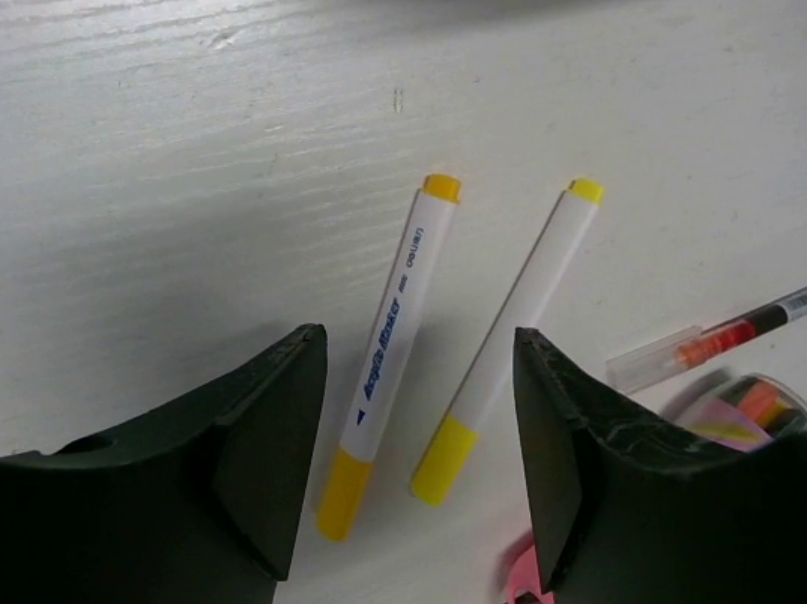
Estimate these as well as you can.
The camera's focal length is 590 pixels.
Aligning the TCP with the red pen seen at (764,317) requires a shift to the right.
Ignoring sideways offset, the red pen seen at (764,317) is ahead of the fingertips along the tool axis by 60 mm.
